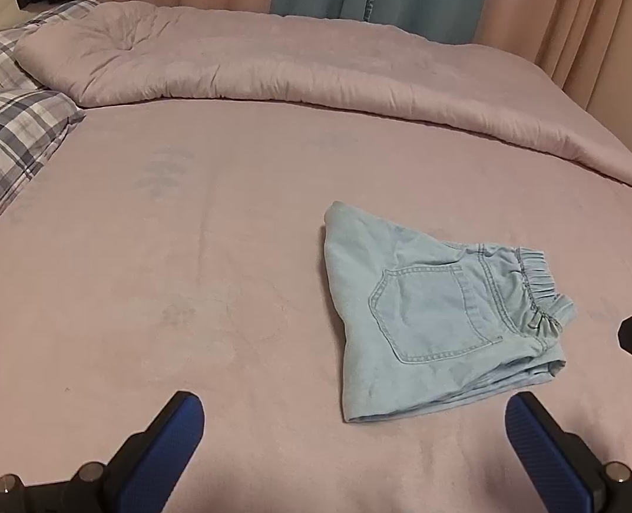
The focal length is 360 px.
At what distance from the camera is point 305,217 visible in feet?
1.421

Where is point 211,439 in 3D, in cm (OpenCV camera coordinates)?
(-8.1, 13.1, 23.4)

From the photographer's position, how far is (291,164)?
522mm

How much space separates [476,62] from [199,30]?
911 mm

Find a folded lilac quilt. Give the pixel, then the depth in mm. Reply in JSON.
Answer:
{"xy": [298, 65], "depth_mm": 682}

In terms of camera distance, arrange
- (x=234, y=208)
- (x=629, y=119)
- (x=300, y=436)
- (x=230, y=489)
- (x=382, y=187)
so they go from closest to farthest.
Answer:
(x=230, y=489), (x=300, y=436), (x=234, y=208), (x=382, y=187), (x=629, y=119)

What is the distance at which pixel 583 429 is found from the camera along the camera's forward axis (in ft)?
0.810

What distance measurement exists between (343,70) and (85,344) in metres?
0.671

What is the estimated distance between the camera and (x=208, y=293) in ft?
1.097

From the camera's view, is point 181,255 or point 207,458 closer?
point 207,458

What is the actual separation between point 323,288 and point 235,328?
0.312ft

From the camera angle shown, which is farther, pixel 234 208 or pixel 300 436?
pixel 234 208

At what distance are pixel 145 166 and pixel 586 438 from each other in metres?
0.650

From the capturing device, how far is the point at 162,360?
0.278 m

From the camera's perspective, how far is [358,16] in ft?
3.966

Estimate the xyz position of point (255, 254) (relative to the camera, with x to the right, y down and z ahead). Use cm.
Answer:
(-6.4, -0.2, 37.8)

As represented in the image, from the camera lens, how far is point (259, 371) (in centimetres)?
28.1

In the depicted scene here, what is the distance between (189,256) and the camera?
369mm
